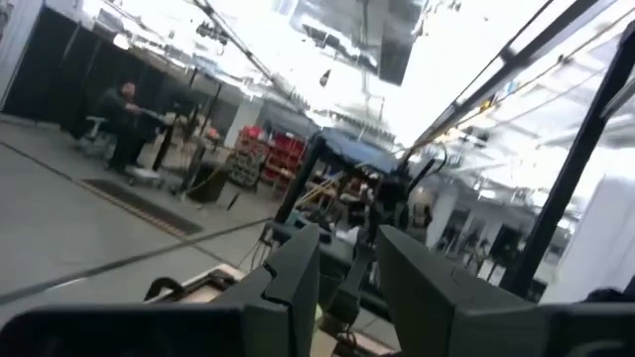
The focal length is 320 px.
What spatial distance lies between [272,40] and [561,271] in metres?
4.33

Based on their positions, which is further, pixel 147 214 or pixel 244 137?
pixel 244 137

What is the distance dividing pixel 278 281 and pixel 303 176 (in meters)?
1.29

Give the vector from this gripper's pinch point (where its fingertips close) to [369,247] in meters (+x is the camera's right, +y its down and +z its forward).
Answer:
(0.127, 0.164, 0.784)

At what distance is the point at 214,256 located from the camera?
100.59 inches

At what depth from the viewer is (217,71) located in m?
4.44

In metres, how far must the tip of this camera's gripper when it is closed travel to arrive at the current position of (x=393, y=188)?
0.63

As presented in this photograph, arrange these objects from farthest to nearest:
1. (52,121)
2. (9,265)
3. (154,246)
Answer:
(52,121), (154,246), (9,265)

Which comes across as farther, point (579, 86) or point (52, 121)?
point (52, 121)

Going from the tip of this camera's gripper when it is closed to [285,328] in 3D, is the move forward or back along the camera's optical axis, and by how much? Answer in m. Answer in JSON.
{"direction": "back", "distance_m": 0.057}

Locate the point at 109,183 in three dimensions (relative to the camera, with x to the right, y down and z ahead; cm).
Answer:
(-203.6, 2.4, 307.8)

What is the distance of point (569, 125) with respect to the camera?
144.39 inches

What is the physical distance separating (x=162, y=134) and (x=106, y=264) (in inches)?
102.74

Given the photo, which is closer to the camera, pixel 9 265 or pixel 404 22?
pixel 9 265

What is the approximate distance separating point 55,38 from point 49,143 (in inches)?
56.38

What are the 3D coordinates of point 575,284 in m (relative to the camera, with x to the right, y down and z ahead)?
(2.567, 1.032, 3.190)

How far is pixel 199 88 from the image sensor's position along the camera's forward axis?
4409 millimetres

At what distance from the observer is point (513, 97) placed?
364.2 centimetres

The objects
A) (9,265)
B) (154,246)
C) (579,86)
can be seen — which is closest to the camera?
(9,265)

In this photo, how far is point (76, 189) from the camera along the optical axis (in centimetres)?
271.4

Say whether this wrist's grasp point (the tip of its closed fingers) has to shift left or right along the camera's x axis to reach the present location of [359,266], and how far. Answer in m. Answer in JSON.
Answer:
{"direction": "right", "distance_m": 0.093}

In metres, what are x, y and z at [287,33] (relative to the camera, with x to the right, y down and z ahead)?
(-0.435, -1.949, 4.205)

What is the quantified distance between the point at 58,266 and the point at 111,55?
3.38m

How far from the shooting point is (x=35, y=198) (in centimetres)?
233.6

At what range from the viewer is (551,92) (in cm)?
336.8

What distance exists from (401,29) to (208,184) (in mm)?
2880

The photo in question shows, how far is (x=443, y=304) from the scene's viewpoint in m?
0.06
